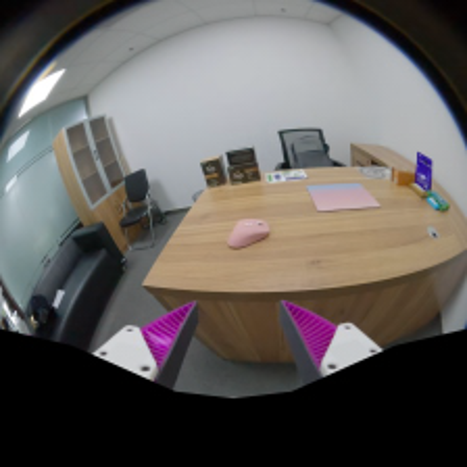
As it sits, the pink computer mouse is 4 cm tall.
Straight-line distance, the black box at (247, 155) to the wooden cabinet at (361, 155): 114 cm.
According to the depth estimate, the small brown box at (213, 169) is 88 cm from the camera.
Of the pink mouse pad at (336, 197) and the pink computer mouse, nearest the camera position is the pink computer mouse.
